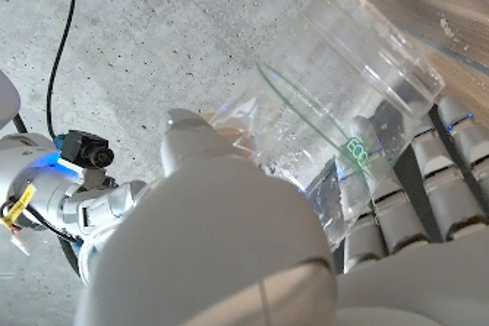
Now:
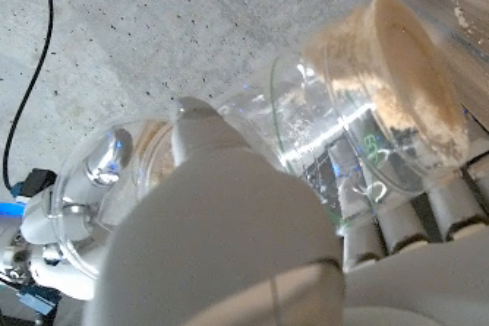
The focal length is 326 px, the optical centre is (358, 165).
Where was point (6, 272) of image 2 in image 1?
moved
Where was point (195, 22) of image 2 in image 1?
[191, 56]
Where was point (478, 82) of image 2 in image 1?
[465, 89]
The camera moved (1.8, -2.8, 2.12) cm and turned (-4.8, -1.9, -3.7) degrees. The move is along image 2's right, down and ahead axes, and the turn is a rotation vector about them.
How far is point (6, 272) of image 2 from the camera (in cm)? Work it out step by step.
Same point in image 1: it moved, so can't triangulate
Depth by eye ≈ 26.3 cm
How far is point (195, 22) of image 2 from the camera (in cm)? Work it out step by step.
Same point in image 1: (191, 56)
Lens distortion: small, but non-square pixels can throw off triangulation
Depth by eye ≈ 77.5 cm
